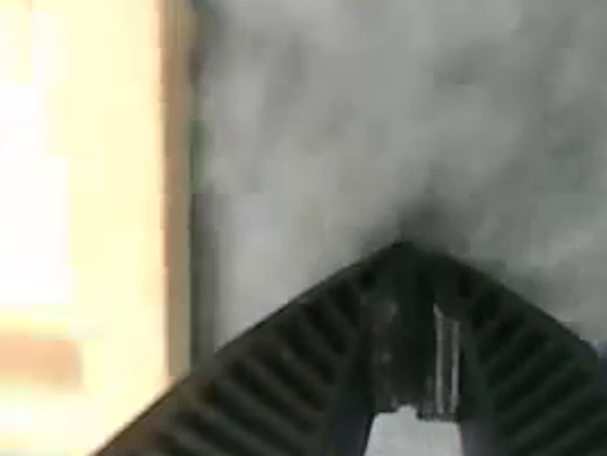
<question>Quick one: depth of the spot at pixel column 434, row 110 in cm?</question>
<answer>10.8 centimetres</answer>
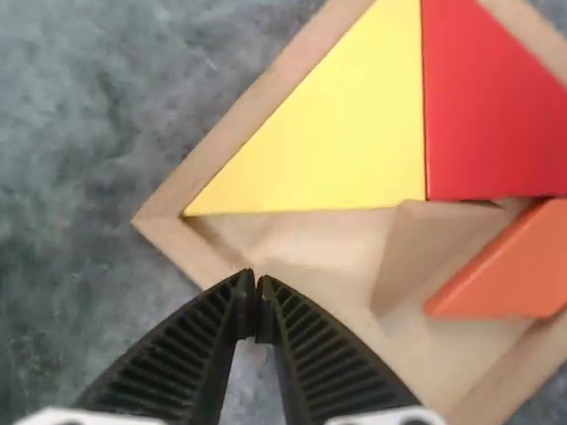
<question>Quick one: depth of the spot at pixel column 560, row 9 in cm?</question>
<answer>13.4 centimetres</answer>
